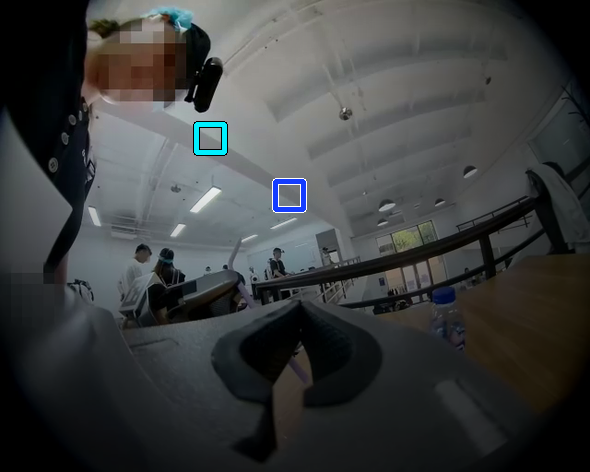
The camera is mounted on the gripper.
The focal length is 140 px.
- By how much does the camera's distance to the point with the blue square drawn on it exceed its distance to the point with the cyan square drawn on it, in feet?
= 4.0
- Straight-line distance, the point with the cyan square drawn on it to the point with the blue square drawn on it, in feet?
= 4.5
